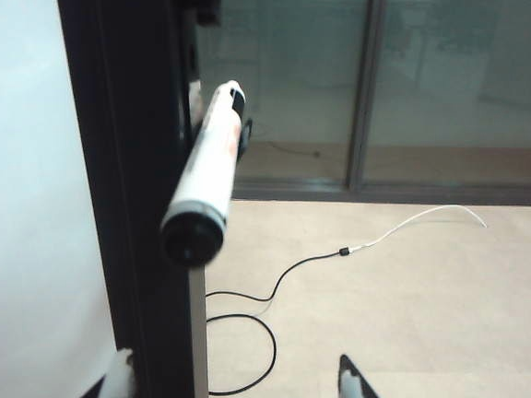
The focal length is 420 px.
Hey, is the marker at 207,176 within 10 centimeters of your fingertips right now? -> yes
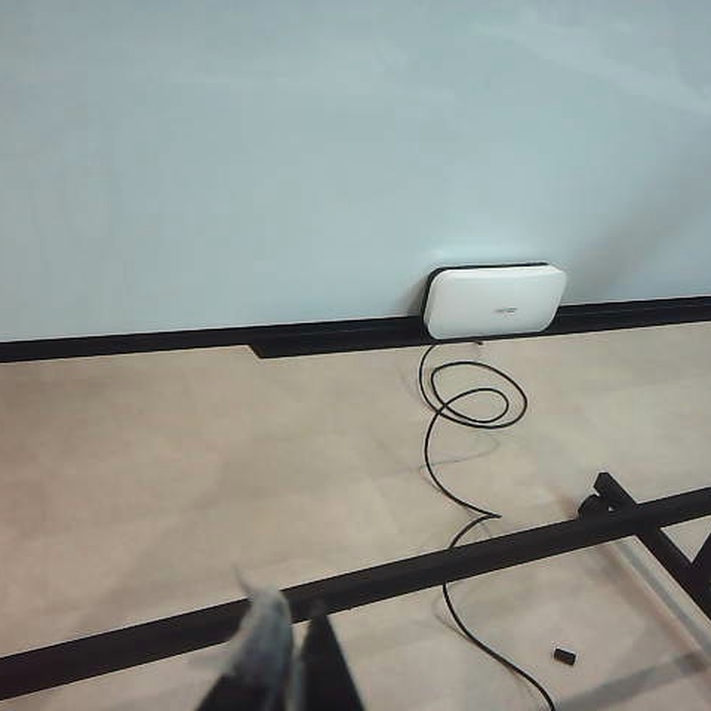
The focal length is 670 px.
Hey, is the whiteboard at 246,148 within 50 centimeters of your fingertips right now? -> yes
